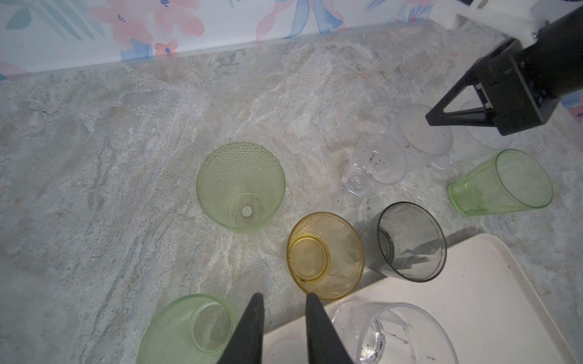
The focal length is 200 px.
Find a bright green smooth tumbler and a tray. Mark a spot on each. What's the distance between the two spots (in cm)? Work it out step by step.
Bright green smooth tumbler: at (507, 172), depth ≈ 28.3 cm
Tray: at (484, 304), depth ≈ 26.8 cm
Gap in the image plane ≈ 16.9 cm
Depth gap = 28.3 - 26.8 = 1.5 cm
Total distance = √(gap in the image plane² + depth gap²) = √(16.9² + 1.5²) = 17.0 cm
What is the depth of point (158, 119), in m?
0.303
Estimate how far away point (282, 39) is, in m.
0.405
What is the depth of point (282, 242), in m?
0.267
